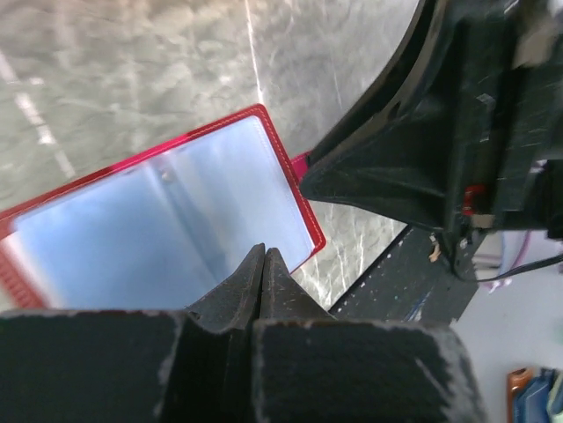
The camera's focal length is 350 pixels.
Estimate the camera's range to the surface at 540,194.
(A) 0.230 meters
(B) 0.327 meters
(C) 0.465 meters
B
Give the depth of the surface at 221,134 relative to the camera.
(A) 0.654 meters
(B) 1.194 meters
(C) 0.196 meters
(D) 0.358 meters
C
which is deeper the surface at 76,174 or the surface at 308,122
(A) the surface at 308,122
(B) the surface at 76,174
A
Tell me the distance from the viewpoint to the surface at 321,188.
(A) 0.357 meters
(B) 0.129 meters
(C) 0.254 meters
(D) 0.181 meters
D
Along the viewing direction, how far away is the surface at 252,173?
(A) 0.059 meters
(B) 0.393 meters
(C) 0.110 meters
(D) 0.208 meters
D
